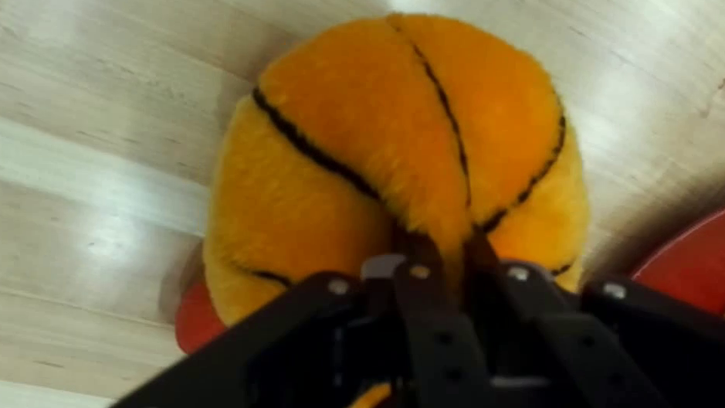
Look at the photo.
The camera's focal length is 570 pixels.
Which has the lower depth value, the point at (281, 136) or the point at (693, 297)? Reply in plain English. The point at (281, 136), by the look of it.
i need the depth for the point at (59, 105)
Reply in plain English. Depth: 22.3 cm.
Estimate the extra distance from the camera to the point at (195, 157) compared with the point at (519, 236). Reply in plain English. Approximately 8.7 cm.
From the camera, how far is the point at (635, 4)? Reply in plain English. Maybe 27.6 cm.
